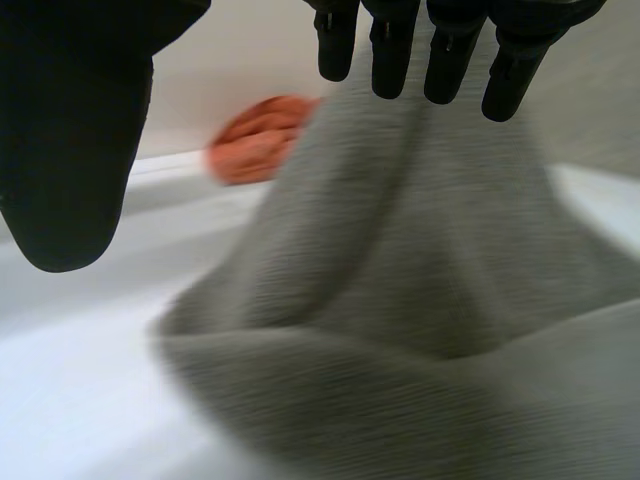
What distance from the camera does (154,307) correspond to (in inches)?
11.79

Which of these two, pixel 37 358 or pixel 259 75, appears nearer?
pixel 37 358

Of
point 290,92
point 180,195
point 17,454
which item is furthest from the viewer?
point 290,92

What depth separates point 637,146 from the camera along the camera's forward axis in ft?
1.804

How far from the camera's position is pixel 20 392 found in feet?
0.793

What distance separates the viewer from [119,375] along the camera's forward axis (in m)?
0.248

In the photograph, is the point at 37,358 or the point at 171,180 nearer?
the point at 37,358

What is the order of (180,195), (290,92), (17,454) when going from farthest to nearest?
(290,92), (180,195), (17,454)

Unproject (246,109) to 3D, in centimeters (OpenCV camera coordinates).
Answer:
(-10.9, -19.9, 61.5)

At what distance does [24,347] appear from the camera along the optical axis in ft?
0.887

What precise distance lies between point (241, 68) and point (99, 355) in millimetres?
456

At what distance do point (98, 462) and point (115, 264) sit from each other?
182mm

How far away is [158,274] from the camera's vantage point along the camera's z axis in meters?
0.332

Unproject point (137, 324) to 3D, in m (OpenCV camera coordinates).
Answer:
(-0.129, 0.064, 0.284)

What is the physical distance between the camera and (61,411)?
0.755 ft

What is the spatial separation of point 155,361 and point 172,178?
1.003ft

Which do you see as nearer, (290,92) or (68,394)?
(68,394)

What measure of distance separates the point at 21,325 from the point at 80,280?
53mm

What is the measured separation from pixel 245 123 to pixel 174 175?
5.68 inches

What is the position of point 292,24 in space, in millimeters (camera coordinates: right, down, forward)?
(-36, -317, 585)

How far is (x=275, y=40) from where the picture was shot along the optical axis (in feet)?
1.912

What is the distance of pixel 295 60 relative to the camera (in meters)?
0.622

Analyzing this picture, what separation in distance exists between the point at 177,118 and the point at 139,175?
112 mm
